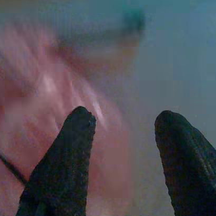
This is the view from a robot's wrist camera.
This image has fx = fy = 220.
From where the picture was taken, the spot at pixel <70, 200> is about 60 mm away.
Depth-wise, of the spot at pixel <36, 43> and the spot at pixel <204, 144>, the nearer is the spot at pixel <204, 144>.
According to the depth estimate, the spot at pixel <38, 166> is 66 mm from the camera.
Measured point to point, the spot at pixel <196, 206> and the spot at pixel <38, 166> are 50 mm apart.
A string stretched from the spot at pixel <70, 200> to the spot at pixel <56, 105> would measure 134 mm.
